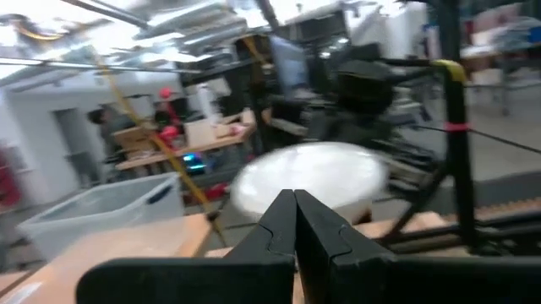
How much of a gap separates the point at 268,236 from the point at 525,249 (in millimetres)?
884

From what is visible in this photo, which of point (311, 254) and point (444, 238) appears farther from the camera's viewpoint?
point (444, 238)

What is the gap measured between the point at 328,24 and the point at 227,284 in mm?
5995

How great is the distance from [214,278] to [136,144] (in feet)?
9.223

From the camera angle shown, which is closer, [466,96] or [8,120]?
[466,96]

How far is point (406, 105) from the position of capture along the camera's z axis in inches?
123.51

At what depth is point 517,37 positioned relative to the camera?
13.193ft

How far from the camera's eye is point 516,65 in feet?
13.718

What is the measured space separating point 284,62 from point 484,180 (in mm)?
2558

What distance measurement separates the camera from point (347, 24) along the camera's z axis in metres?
5.356

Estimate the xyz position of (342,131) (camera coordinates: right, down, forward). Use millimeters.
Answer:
(71, -24, 277)

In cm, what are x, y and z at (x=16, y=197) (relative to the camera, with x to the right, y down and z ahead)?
(-466.2, 77.5, 492.8)

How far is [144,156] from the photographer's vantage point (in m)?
2.412

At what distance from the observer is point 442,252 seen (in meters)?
0.681

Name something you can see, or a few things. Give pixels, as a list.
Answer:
- white globe (308, 176)

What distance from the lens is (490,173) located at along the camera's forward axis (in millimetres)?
2736

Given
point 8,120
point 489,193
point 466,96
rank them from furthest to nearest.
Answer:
point 8,120, point 489,193, point 466,96

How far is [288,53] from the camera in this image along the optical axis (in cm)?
118.9
